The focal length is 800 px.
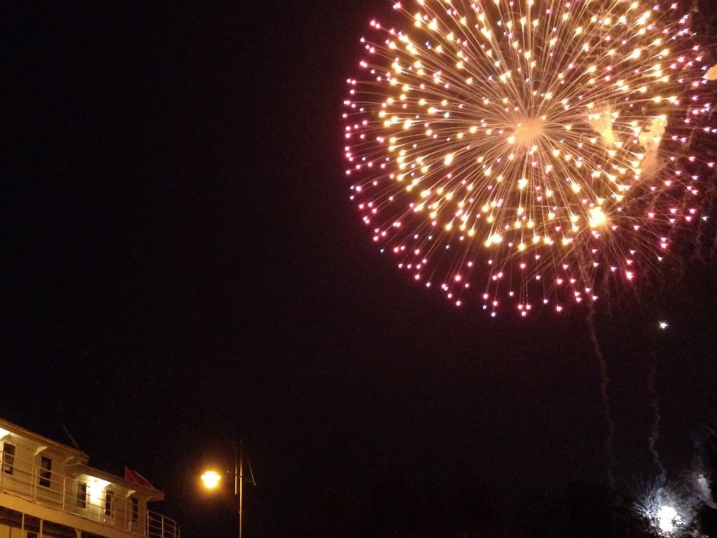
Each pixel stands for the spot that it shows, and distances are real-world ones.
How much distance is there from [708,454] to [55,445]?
96.2 ft

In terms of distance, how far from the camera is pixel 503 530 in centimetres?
3948

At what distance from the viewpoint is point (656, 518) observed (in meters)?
54.4

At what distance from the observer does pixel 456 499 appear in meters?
33.2

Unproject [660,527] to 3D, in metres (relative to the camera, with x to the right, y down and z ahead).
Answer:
(19.99, 17.23, 53.92)

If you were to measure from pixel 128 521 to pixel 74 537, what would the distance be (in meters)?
4.26

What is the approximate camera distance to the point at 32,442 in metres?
22.2

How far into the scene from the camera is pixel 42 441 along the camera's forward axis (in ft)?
73.1

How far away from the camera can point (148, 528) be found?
28.3 m

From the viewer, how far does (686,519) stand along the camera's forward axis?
58964 mm

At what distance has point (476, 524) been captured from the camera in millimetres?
33399

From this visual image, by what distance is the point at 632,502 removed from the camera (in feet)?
119

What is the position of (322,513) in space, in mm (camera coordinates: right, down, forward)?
(-1506, 10090, 32547)

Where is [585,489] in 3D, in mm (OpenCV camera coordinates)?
(9737, 9518, 34839)

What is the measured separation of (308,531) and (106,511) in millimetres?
9177
